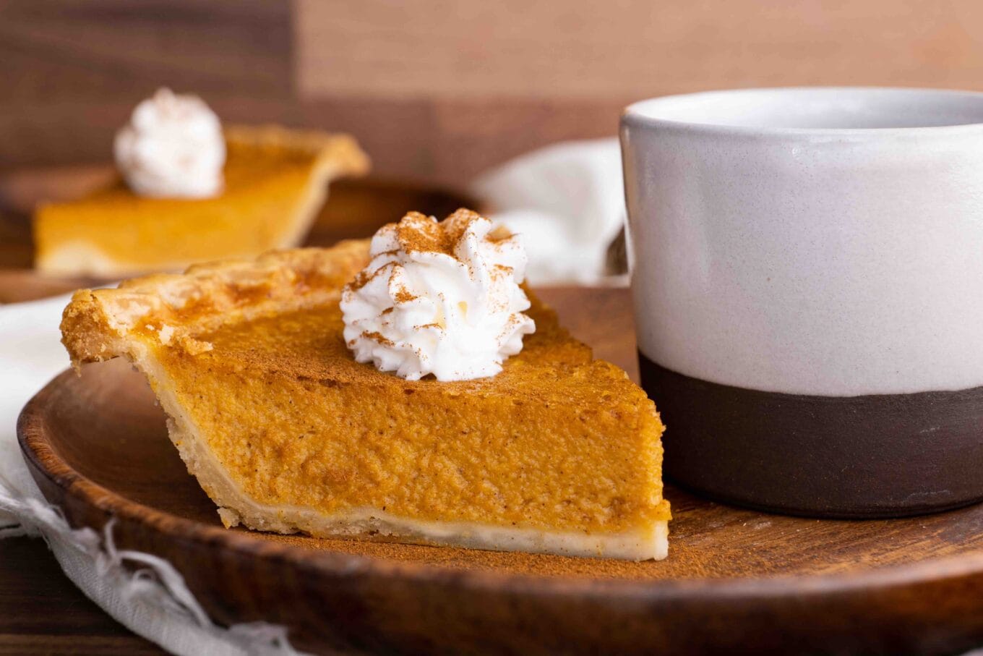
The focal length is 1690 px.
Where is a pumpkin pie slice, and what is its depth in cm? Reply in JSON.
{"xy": [376, 423], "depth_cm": 30.8}
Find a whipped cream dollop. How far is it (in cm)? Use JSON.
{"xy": [439, 298], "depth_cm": 32.2}
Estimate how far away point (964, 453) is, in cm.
31.0
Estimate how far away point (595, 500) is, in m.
0.302
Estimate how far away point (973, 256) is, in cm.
29.8
